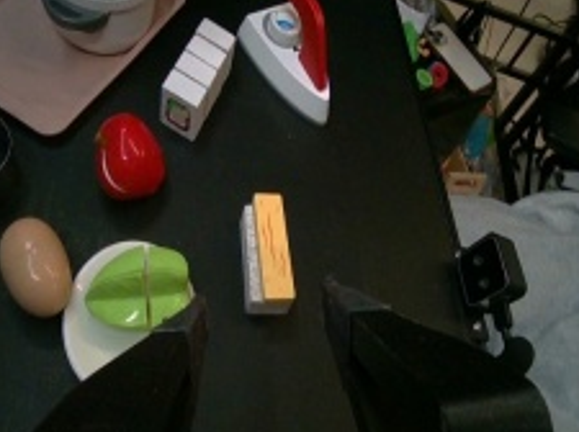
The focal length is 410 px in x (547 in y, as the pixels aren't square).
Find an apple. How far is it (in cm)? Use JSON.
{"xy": [129, 163], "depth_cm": 33.7}
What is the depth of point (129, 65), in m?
0.427
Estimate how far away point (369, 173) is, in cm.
45.1
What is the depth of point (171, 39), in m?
0.455
